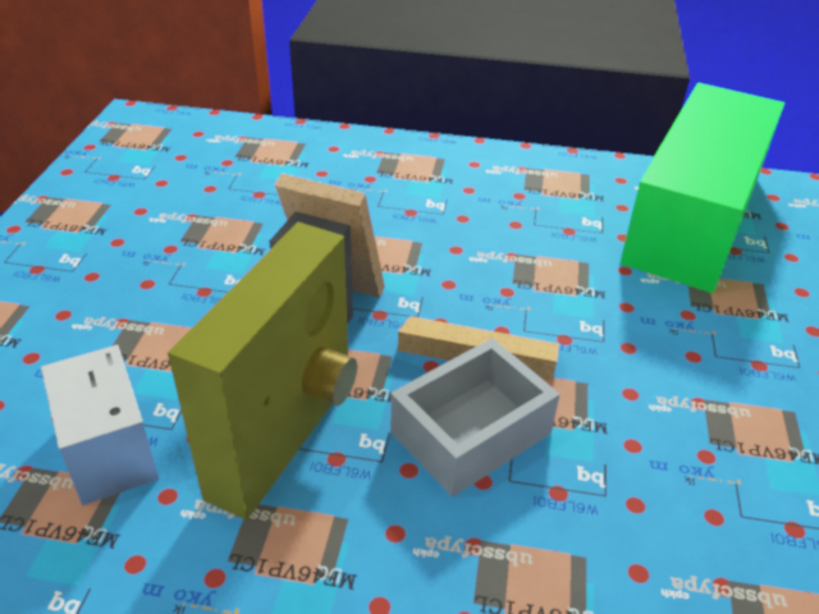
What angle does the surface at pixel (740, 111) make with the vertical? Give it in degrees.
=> 90
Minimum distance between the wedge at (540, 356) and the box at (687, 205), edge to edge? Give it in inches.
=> 5.8
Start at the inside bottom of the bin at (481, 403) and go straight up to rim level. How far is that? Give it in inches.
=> 1.5
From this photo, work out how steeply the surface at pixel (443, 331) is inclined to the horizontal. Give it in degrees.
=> 26
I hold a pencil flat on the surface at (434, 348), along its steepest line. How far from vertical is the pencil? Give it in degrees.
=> 0
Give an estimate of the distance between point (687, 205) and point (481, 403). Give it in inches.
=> 11.3
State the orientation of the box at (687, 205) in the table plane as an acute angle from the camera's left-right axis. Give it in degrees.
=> 62
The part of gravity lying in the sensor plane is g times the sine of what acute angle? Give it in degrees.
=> 49
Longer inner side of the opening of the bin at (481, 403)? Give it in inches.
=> 3.5
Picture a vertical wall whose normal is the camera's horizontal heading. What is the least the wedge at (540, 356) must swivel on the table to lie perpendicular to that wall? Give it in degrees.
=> 77
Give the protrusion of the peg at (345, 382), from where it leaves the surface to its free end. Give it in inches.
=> 1.1
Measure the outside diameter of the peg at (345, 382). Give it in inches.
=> 1.6
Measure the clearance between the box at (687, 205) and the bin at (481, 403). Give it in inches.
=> 8.9
